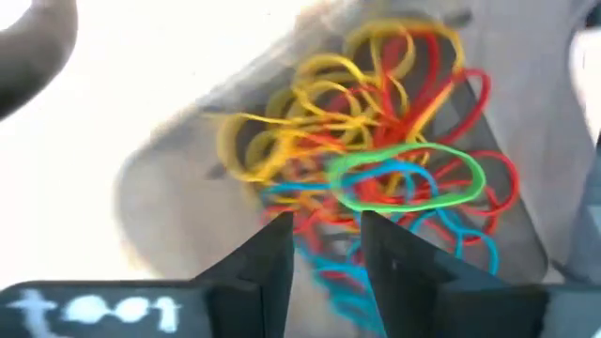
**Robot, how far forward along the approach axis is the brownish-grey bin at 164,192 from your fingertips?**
0.062 meters

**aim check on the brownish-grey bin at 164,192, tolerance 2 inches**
no

